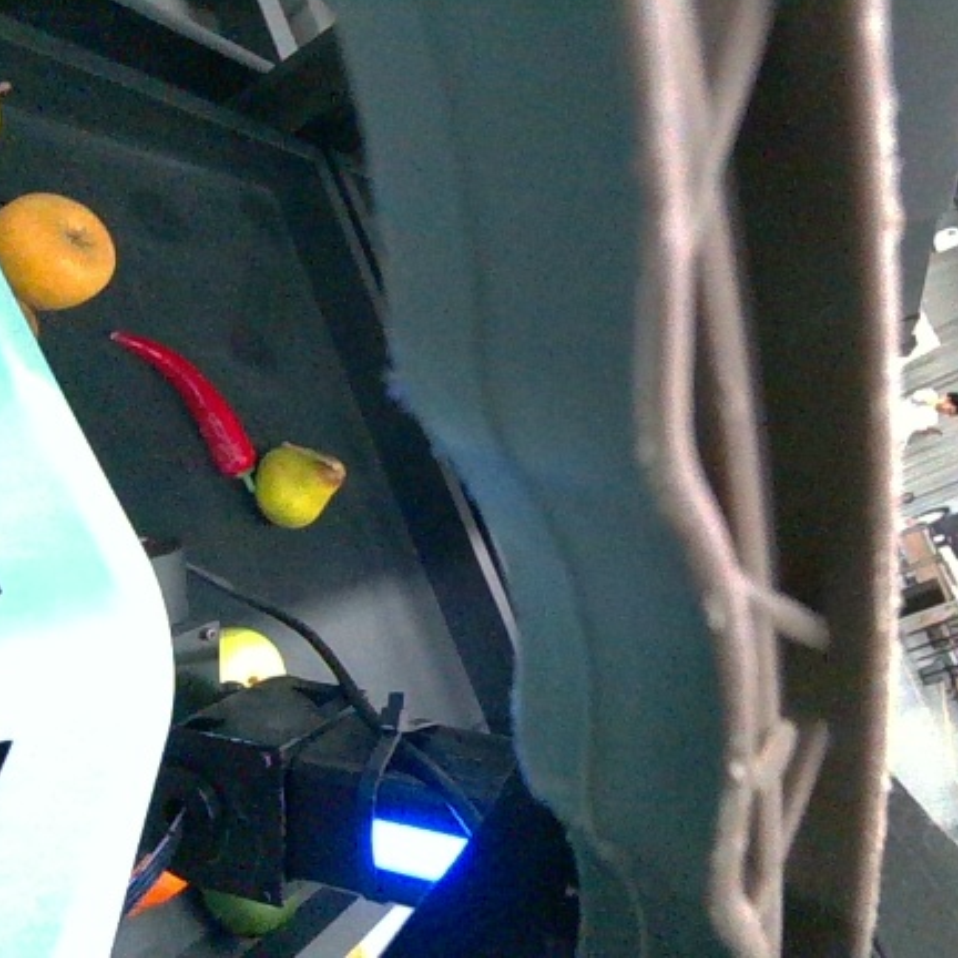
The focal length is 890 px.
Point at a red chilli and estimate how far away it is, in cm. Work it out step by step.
Location: (200, 402)
Edge pixels: (141, 335), (251, 471)
Size in the image = √((251 − 141)² + (471 − 335)²) = 175 px
Physical size ≈ 13.3 cm
Depth = focal length × physical size / size in the image = 890 × 13.3 / 175 = 67.6 cm
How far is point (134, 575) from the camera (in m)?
0.207
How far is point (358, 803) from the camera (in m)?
0.321
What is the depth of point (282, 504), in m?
0.719
